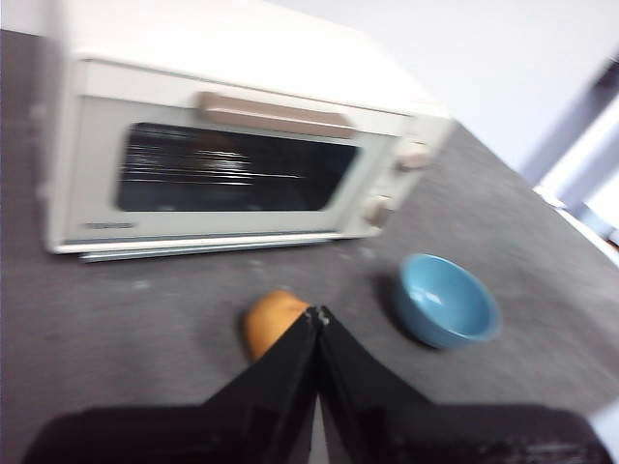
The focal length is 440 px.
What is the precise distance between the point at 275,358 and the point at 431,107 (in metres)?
0.406

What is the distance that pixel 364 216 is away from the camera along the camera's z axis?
52.3 centimetres

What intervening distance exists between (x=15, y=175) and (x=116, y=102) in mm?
223

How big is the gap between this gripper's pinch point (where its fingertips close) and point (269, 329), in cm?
25.6

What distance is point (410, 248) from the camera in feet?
2.086

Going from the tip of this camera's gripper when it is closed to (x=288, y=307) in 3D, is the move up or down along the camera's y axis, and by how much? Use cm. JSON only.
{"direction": "down", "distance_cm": 3.7}

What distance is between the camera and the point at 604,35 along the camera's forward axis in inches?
53.47

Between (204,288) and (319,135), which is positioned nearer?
(319,135)

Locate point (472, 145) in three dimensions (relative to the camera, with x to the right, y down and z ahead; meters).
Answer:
(0.381, -0.213, 1.079)

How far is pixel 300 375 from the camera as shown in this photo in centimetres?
9.1

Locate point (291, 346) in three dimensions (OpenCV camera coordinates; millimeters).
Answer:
(-6, 26, 102)

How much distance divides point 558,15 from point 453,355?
44.12 inches

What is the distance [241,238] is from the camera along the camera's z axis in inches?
18.04

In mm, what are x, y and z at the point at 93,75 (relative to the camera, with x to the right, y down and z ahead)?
(-140, -98, 276)

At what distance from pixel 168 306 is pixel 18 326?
0.113 meters

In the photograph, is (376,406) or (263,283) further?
(263,283)

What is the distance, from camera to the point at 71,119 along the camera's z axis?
290mm

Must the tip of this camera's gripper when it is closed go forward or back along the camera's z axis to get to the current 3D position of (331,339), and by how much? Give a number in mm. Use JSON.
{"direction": "back", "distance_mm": 18}

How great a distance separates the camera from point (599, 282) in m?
0.799

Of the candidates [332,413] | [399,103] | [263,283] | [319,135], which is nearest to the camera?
[332,413]

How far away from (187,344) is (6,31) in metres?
0.560

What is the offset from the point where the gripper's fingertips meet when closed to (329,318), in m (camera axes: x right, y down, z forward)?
(0.002, -0.006, -0.003)

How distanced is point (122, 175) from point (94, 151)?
1.21 inches

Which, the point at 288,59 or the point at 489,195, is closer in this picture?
the point at 288,59

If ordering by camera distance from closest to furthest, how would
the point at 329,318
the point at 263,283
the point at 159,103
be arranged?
the point at 329,318
the point at 159,103
the point at 263,283

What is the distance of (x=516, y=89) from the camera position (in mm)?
1354

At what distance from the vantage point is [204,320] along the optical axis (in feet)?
1.329
